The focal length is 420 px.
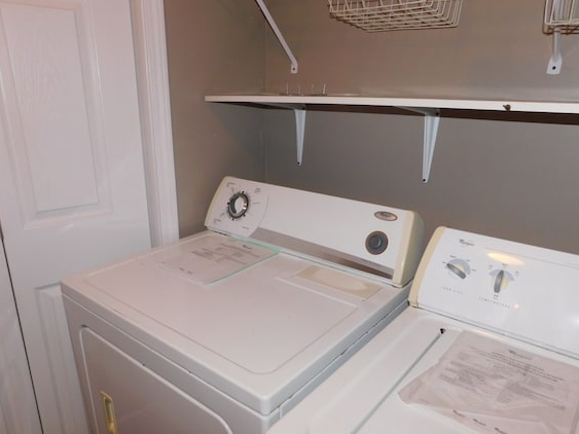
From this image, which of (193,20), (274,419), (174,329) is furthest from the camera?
(193,20)

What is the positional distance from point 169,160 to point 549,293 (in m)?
1.28

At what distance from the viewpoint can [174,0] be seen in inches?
57.5

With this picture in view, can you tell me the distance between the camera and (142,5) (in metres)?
1.39

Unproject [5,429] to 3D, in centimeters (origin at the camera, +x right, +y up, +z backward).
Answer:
(-97, -73, -143)

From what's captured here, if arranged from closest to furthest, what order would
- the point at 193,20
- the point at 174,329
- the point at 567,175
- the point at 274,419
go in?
1. the point at 274,419
2. the point at 174,329
3. the point at 567,175
4. the point at 193,20

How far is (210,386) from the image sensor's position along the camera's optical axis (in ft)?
2.88

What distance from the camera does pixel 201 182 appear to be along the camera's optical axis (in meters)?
1.70

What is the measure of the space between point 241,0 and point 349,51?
0.50 m

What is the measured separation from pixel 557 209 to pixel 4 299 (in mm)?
1743

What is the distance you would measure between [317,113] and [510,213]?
83cm

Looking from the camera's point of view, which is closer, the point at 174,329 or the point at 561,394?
the point at 561,394

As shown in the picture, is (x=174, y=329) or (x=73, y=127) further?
(x=73, y=127)

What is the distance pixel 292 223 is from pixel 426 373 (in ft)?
2.34

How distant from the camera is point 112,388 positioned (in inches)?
47.3

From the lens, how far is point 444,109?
138 centimetres

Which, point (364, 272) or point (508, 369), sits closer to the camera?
point (508, 369)

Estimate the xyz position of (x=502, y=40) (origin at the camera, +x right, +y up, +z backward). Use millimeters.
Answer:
(632, 522, -1226)

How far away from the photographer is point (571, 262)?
96 cm

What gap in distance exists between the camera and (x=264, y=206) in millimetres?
1539

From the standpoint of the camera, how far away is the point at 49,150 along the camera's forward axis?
135 centimetres

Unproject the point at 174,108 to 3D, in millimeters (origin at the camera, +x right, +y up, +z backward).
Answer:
(-417, 394, -1539)

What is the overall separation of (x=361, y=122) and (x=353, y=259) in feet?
1.95
